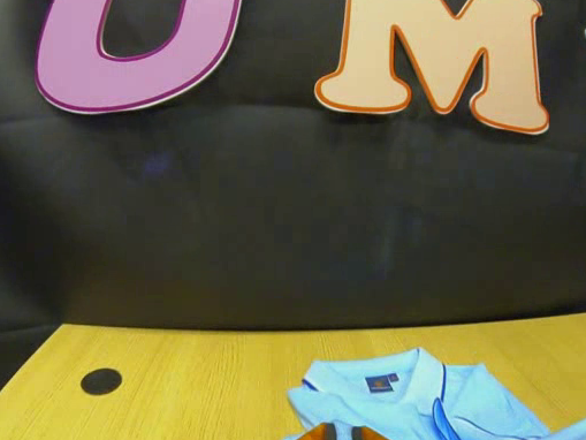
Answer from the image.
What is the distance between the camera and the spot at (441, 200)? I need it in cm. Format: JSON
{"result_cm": 45.3}
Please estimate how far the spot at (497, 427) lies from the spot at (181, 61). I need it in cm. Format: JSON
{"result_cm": 57.5}
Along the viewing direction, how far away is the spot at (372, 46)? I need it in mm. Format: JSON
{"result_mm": 400}
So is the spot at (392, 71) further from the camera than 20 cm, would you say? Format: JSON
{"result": true}
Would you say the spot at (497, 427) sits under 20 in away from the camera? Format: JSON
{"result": true}
